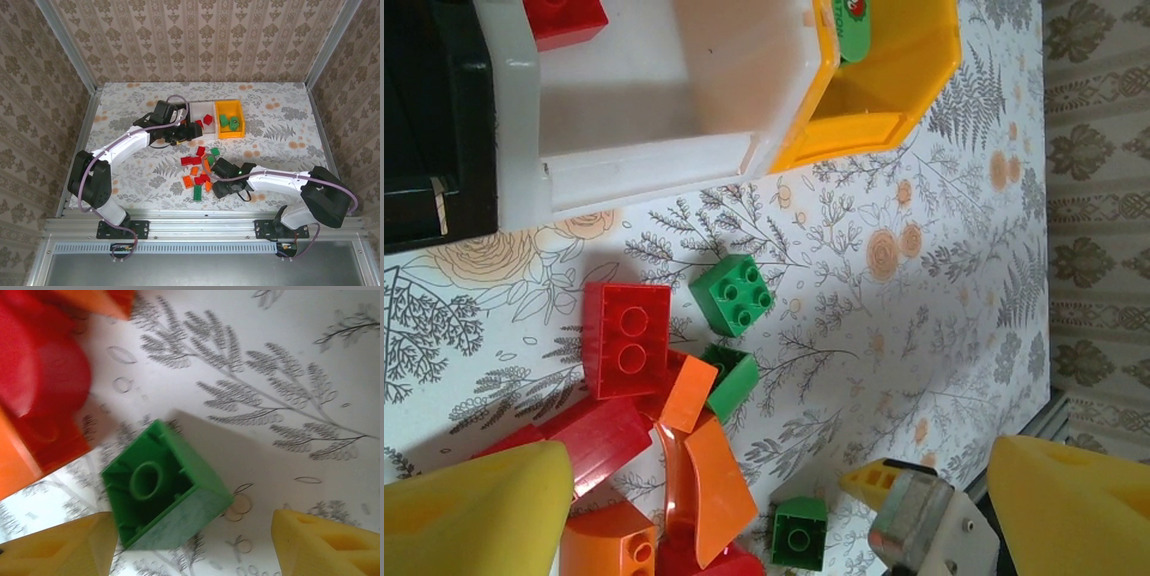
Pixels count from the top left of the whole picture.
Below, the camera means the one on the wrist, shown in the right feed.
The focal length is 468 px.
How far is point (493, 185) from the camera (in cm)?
13.8
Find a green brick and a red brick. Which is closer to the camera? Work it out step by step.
Green brick: pixel (799, 530), depth ≈ 28.7 cm
Red brick: pixel (626, 340), depth ≈ 20.0 cm
Comparison: 20.0 < 28.7
Closer to the camera: red brick
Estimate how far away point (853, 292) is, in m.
0.332
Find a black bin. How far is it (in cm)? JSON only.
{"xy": [432, 108], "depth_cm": 13.2}
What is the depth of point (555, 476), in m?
0.088
